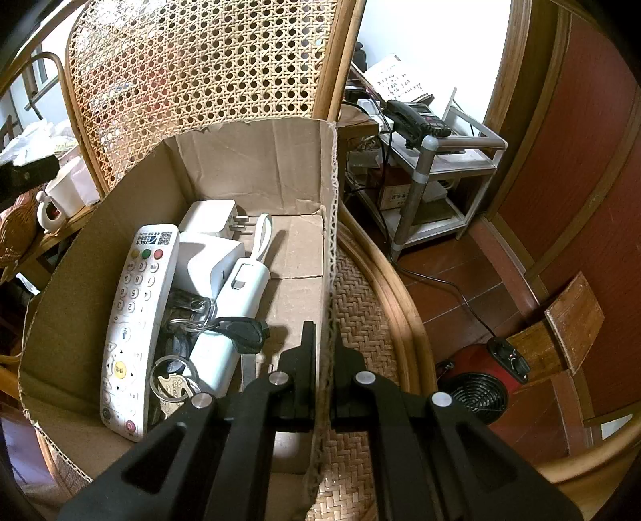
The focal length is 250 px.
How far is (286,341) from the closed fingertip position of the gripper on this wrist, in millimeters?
58

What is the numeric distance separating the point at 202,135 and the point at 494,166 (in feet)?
2.370

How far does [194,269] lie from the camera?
16.0 centimetres

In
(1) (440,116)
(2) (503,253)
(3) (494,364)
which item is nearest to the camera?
(3) (494,364)

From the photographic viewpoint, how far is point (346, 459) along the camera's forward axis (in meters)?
0.126

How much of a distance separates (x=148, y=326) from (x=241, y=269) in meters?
0.083

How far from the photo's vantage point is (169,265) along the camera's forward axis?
5.68 inches

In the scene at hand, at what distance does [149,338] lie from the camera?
4.79 inches

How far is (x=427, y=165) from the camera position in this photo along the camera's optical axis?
18.03 inches

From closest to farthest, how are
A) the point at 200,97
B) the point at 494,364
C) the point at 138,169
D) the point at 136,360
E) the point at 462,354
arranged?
the point at 136,360 < the point at 138,169 < the point at 200,97 < the point at 494,364 < the point at 462,354

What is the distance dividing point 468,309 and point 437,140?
526mm

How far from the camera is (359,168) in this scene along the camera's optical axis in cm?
78.0

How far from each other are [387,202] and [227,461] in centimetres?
78.5

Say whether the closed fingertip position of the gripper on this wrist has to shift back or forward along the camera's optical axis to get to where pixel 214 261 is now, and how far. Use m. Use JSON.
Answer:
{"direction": "forward", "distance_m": 0.040}

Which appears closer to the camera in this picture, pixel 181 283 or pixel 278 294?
pixel 181 283

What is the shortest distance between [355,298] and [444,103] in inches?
29.92

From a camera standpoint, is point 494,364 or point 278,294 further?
point 494,364

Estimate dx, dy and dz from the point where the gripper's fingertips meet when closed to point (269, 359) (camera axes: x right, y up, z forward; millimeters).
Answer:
(-38, -32, 39)

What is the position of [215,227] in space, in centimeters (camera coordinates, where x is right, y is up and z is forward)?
(-9.5, 3.5, 20.9)

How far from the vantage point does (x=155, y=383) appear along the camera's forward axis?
0.116 m

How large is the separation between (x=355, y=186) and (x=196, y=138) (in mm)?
683

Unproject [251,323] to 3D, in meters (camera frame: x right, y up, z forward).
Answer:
(-0.045, -0.038, 0.155)

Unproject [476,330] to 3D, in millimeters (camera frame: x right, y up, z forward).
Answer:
(486, -199, 635)

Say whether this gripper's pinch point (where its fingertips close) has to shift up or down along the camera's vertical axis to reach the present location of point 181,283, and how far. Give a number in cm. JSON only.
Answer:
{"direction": "up", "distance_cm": 2.4}

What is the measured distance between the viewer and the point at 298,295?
19.9cm

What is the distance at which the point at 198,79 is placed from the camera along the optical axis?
0.187 m

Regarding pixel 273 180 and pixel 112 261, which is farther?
pixel 273 180
